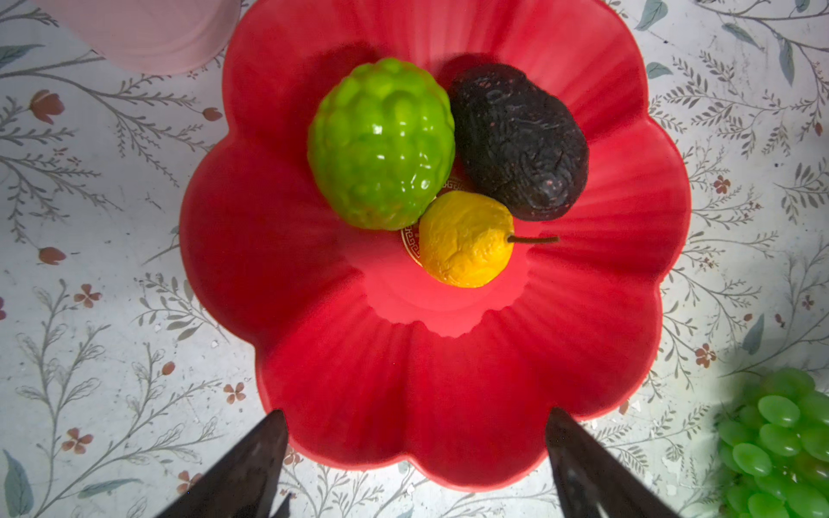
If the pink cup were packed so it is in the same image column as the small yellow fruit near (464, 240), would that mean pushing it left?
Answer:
No.
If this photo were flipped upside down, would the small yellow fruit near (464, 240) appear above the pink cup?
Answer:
Yes.
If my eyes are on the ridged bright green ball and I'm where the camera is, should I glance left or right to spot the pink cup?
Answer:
Left.
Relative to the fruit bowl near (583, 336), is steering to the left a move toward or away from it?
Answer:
Away from.
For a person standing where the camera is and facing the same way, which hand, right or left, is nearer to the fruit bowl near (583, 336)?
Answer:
Right.
